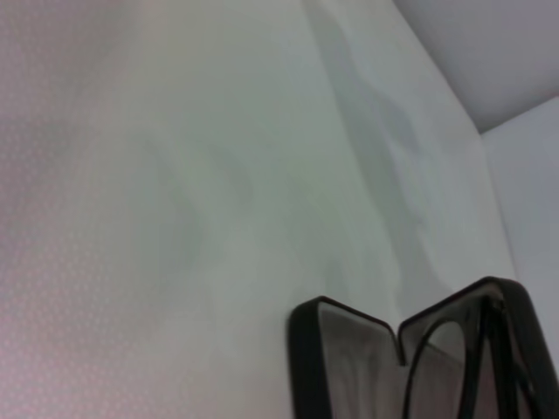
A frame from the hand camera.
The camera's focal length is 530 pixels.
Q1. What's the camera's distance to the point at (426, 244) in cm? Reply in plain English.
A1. The range from the camera to the point at (426, 244) is 38.8 cm.

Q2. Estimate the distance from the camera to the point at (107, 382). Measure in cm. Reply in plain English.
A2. The point at (107, 382) appears at a camera distance of 15.1 cm.

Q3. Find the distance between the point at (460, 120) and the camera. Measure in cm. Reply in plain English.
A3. The distance between the camera and the point at (460, 120) comes out to 63.6 cm.

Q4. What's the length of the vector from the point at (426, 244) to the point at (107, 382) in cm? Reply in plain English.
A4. A straight line from the point at (426, 244) to the point at (107, 382) would be 28.4 cm long.

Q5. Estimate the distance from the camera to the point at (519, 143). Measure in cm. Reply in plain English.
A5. From where the picture was taken, the point at (519, 143) is about 64.6 cm away.

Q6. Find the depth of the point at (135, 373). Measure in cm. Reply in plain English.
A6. The point at (135, 373) is at a depth of 15.9 cm.

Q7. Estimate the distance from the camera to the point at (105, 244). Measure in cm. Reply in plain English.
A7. The z-distance from the camera to the point at (105, 244) is 16.6 cm.

